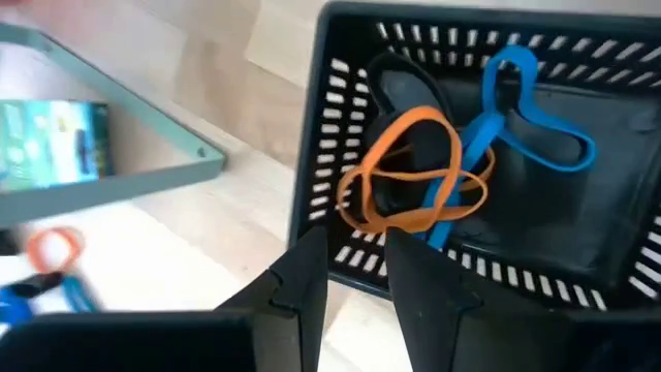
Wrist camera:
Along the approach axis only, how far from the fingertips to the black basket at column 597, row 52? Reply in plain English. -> Measured along the approach axis, the fingertips are short of the black basket at column 597, row 52 by 2.5cm.
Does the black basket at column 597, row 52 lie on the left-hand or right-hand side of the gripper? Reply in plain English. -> The black basket at column 597, row 52 is positioned to the gripper's right.
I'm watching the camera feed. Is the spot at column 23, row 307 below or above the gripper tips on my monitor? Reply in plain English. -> In the picture, the spot at column 23, row 307 is below the gripper tips.
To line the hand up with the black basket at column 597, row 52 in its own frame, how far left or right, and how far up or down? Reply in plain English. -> Aligning the claw with the black basket at column 597, row 52 in gripper coordinates takes 8.0cm to the right and 5.8cm up.
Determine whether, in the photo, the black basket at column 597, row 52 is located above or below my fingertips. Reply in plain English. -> The black basket at column 597, row 52 appears above the fingertips in the photo.
